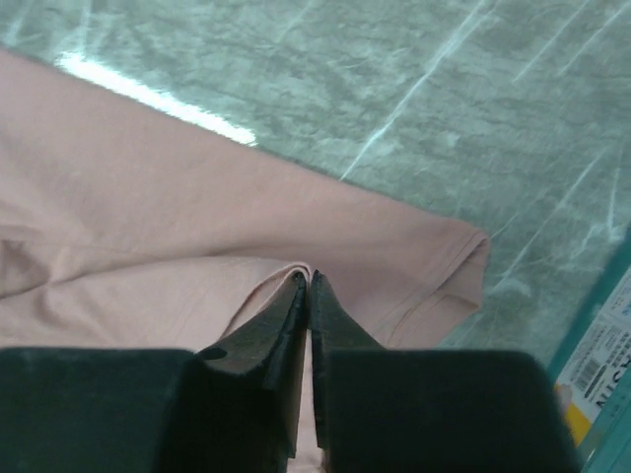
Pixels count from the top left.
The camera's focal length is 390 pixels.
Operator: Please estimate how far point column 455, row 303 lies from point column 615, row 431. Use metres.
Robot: 0.09 m
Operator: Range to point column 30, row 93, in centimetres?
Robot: 22 cm
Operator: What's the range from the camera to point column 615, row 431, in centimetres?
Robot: 17 cm
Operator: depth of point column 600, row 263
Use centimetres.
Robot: 24 cm
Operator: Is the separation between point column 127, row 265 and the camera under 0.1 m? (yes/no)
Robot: No
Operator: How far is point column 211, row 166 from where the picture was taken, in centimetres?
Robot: 23 cm
